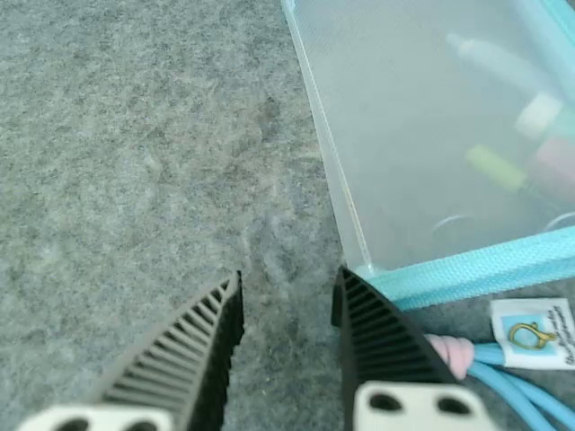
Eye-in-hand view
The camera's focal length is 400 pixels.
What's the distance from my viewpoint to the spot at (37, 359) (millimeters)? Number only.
154

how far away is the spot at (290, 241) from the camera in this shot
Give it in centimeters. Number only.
16.2

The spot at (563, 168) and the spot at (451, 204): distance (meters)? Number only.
0.051

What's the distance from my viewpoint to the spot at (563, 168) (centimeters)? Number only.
17.4

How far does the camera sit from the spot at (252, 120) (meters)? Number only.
0.179

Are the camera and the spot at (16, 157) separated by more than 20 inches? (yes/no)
No

